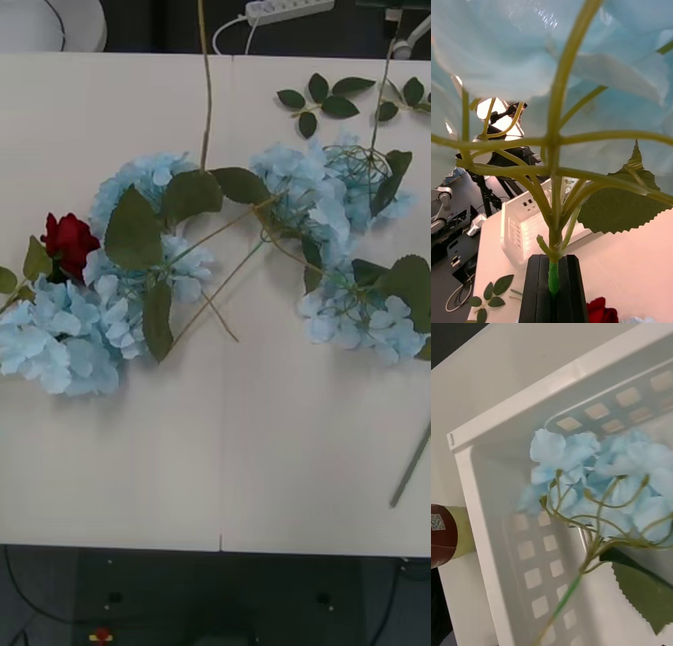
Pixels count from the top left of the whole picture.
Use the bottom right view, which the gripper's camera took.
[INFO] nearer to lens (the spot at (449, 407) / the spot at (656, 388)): The spot at (656, 388).
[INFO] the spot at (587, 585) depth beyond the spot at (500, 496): 0.04 metres.
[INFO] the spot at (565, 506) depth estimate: 0.26 metres.
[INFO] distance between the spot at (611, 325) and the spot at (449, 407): 0.23 metres.
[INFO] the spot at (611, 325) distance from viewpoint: 0.32 metres.
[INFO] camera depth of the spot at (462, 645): 0.40 metres.
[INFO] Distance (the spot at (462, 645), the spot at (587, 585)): 0.21 metres.
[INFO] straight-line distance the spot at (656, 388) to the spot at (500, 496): 0.15 metres.
